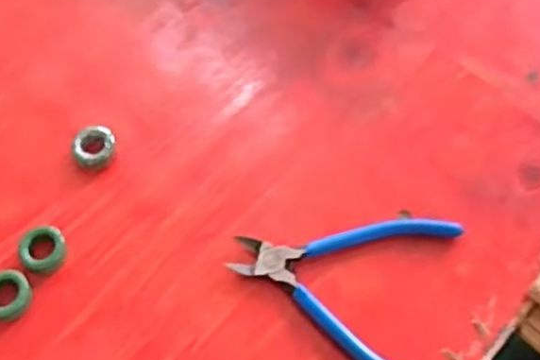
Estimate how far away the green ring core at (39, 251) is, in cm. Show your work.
Opposite edges: (42, 226), (42, 276)
Actual span: about 3.3 cm
Span in pixels = 276 - 226 = 50 px
Focal length: about 730 px
Depth = focal length * actual span / span in pixels = 730 * 3.3 / 50 = 48.2 cm
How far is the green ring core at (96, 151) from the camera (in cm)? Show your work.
Opposite edges: (93, 125), (93, 171)
Actual span: about 3.3 cm
Span in pixels = 171 - 125 = 46 px
Depth = focal length * actual span / span in pixels = 730 * 3.3 / 46 = 52.4 cm
